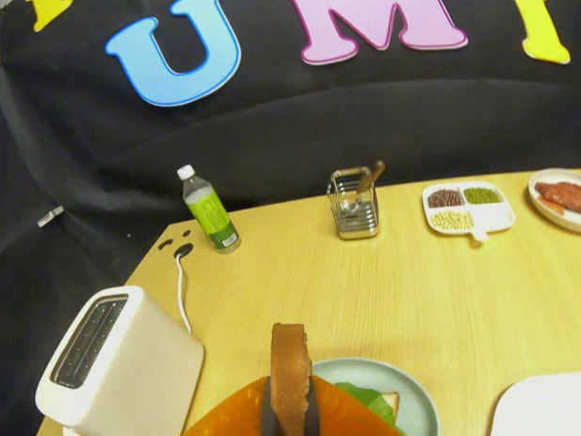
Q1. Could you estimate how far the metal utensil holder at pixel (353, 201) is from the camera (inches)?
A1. around 20 in

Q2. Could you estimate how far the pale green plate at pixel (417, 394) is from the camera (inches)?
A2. around 11 in

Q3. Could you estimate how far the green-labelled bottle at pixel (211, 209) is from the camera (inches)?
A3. around 24 in

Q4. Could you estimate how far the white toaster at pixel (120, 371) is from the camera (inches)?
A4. around 10 in

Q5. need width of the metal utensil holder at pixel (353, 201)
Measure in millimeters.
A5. around 83 mm

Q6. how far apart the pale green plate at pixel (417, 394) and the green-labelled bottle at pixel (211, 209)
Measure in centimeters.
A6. around 51 cm

